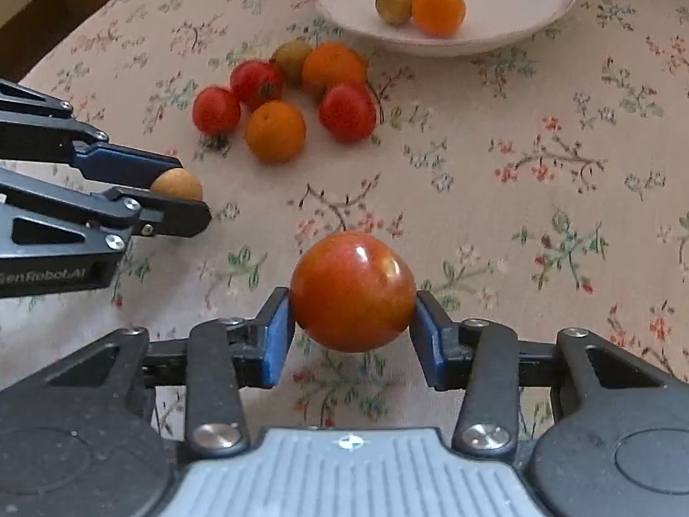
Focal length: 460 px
camera-relative depth of the large red tomato @ [354, 289] versus the small orange @ [439, 6]: farther or closer? Closer.
As seen in the frame, should the large red tomato @ [354, 289] be carried up or down to reach the small orange @ [439, 6]? Up.
With an aperture of 20 mm, is the gripper wide enough for the large red tomato @ [354, 289]? Write 1 for yes and 0 for no. 0
